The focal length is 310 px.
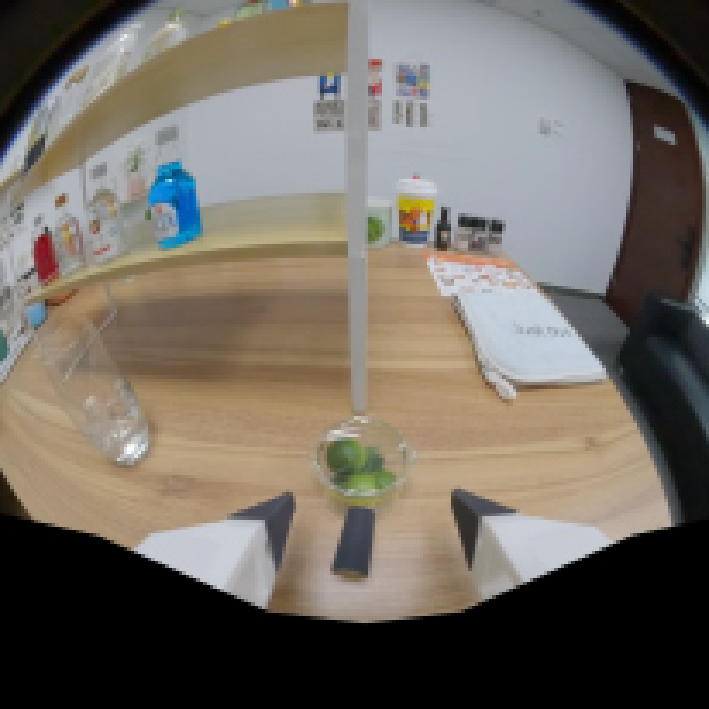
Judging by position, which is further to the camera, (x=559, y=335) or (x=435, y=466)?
(x=559, y=335)

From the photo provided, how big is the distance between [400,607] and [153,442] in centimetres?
25.9

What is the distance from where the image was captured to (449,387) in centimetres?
29.7

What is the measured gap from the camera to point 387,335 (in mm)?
365

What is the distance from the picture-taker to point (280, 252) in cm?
17.7

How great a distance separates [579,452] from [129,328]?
0.638 m

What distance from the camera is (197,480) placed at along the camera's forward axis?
0.213 meters

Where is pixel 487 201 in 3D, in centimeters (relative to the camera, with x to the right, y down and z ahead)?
(90.0, -105.5, 172.6)

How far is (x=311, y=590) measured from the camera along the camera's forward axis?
0.151 metres

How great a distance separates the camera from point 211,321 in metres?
0.398

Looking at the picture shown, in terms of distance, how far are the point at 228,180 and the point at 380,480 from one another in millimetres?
2153

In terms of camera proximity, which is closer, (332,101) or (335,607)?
(335,607)

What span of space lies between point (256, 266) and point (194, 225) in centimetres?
36.5

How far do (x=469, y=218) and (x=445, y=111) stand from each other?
1503 mm

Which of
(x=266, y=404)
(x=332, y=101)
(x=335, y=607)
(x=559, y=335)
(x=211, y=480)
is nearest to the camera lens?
(x=335, y=607)

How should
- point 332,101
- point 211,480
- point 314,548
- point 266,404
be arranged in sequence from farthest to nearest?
point 332,101, point 266,404, point 211,480, point 314,548

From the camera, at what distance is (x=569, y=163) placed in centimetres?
140.7

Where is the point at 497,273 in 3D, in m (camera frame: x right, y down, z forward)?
(0.276, -0.158, 0.523)

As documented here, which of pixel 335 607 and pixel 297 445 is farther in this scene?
pixel 297 445

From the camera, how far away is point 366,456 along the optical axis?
0.622 ft

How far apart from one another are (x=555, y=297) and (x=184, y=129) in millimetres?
3135

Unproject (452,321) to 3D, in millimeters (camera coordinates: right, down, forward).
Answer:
(132, -44, 391)

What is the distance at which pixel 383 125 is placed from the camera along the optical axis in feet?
4.759
